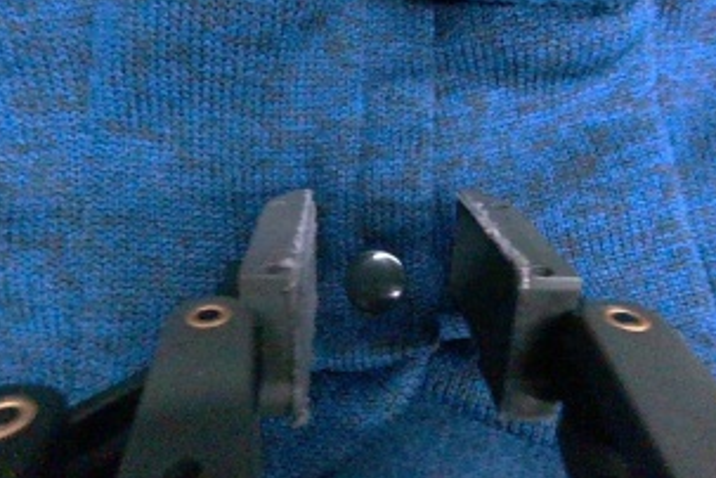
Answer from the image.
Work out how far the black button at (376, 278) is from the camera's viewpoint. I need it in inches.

4.2 in.

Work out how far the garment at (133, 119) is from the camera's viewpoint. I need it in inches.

4.0 in.

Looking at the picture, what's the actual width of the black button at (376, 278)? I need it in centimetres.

1.2 cm.

